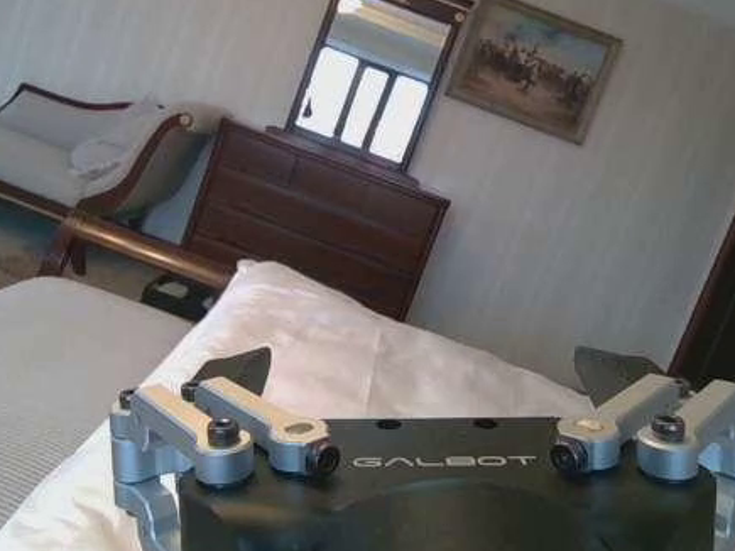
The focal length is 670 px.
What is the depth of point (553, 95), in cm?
363.1
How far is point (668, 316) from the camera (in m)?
3.75
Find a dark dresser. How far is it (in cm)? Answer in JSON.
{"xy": [316, 217], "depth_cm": 322.3}
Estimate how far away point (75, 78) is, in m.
3.60
